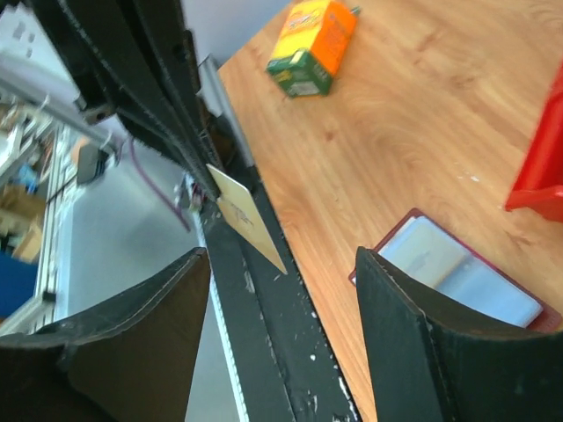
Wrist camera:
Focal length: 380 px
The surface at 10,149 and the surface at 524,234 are 52.1 inches apart.
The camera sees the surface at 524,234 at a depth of 12.9 inches.
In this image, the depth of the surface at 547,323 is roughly 11.5 inches.
